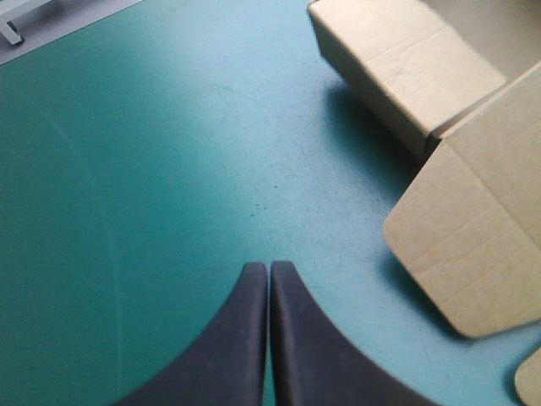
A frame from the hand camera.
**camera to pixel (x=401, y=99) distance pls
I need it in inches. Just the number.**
15.3

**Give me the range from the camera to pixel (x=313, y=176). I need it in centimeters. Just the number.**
47.1

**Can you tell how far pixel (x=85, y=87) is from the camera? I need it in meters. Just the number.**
0.602

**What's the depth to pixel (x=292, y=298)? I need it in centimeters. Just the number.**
9.4

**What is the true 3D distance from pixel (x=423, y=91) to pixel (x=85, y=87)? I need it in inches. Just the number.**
18.1

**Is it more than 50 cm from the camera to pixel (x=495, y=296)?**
No.

